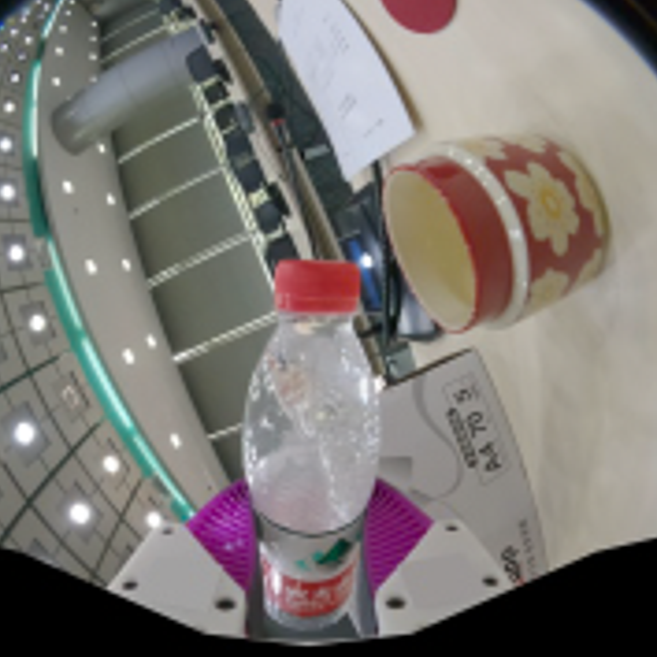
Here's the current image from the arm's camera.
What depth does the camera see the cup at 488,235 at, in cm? approximately 9.7 cm
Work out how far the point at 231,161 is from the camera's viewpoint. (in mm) approximately 4499 mm
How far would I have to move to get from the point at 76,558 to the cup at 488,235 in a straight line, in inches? approximately 106.7 in
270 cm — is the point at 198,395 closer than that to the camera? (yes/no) no
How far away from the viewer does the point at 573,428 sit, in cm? approximately 17.4 cm
